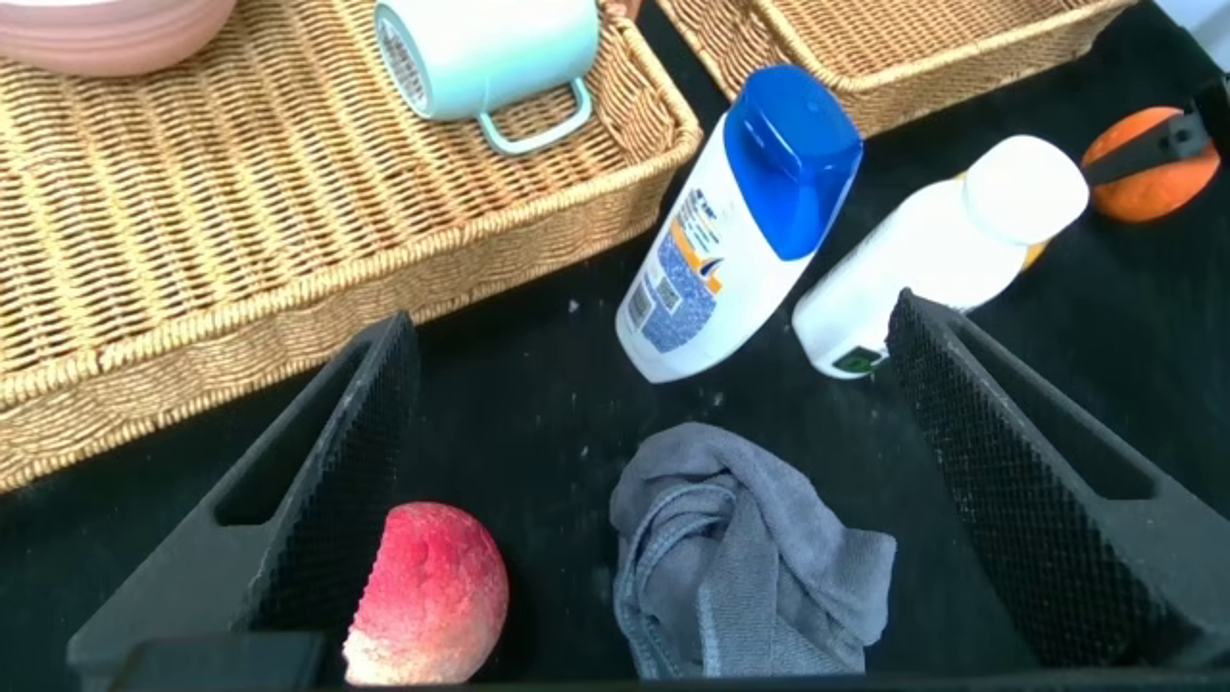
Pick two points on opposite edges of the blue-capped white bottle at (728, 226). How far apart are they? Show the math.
True size ≈ 5.5 cm
Edges: (677, 198), (803, 267)
Size in pixels = √((803 − 677)² + (267 − 198)²) = 144 px
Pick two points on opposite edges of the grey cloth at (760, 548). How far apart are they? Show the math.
True size ≈ 11.2 cm
Edges: (620, 551), (895, 546)
Size in pixels = √((895 − 620)² + (551 − 546)²) = 275 px
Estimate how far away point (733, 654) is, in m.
0.209
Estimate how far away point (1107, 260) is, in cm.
44.8
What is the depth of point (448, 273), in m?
0.281
